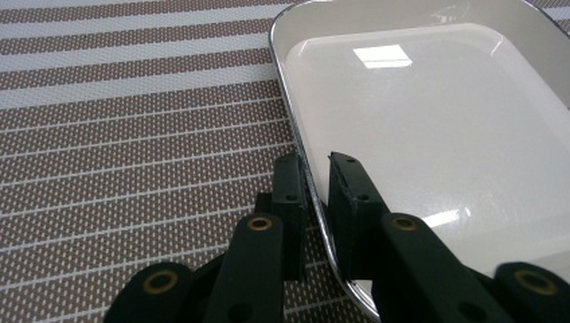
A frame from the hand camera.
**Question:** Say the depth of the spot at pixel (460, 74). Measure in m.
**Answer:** 0.154 m

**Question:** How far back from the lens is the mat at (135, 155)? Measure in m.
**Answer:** 0.119 m

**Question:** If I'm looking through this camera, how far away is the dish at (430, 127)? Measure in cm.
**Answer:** 13.6 cm

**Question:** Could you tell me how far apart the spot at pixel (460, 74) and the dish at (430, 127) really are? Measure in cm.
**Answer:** 4.4 cm

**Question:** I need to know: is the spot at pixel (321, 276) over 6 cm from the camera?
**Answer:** yes

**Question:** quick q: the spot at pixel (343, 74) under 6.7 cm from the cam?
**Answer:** no

